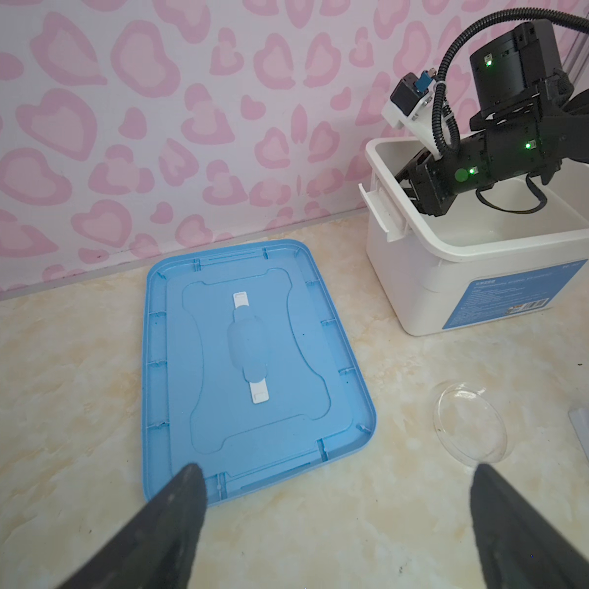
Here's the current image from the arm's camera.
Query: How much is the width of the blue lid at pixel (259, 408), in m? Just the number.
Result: 0.252
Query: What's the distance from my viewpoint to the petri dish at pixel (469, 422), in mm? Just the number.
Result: 397
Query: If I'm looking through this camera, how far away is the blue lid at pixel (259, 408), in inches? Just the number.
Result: 15.0
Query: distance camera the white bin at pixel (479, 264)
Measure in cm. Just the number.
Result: 35.4
